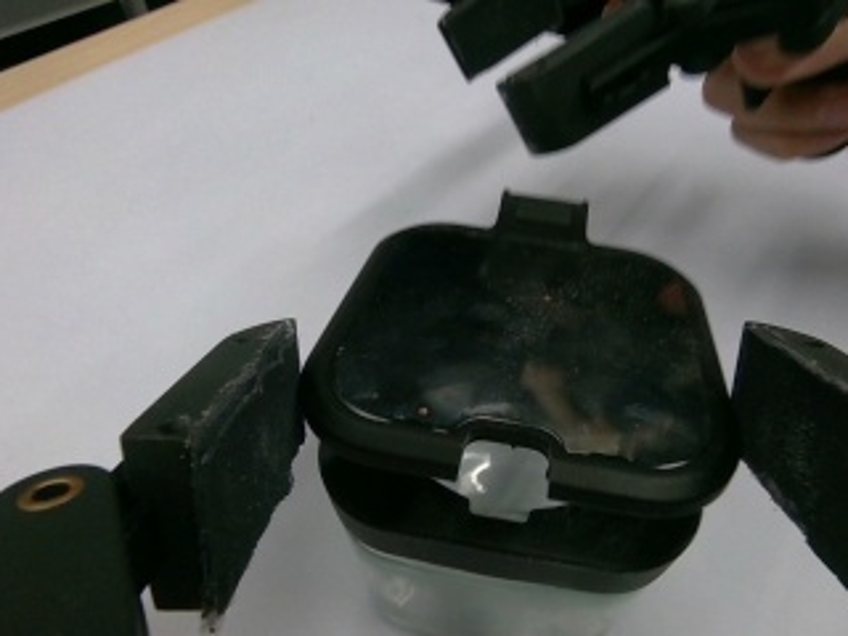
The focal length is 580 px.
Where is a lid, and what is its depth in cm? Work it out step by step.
Pixel: (515, 337)
Opposite edges: (336, 310), (723, 379)
Size in the image = sqrt((723 - 336)**2 + (379 - 310)**2) = 393 px
Actual size ~ 7.9 cm
Depth = focal length * actual size / size in the image = 580 * 7.9 / 393 = 11.7 cm
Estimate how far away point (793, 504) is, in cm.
8.4
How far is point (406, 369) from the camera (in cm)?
11.5
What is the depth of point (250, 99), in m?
0.354
